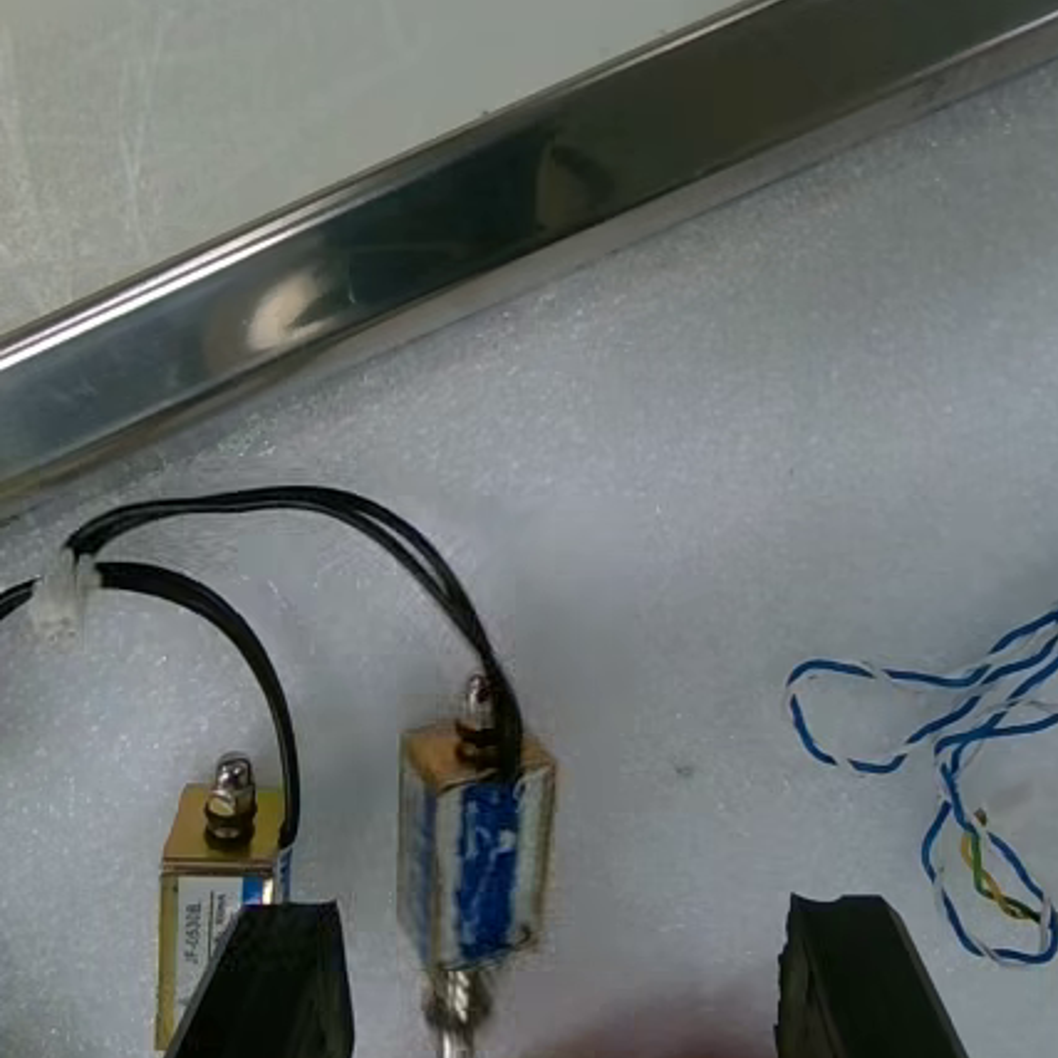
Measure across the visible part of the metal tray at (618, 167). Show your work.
Real size ≈ 1.1 cm
Opposite edges: (559, 89), (618, 215)
Size in the image = √((618 - 559)² + (215 - 89)²) = 139 px
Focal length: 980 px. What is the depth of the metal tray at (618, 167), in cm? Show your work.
Depth = focal length · real size / size in the image = 980 · 1.1 / 139 = 7.8 cm
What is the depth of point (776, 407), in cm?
12.1
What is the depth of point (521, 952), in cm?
14.1
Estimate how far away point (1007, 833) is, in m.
0.145
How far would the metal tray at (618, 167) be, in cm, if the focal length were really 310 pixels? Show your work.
Depth = focal length · real size / size in the image = 310 · 1.1 / 139 = 2.5 cm
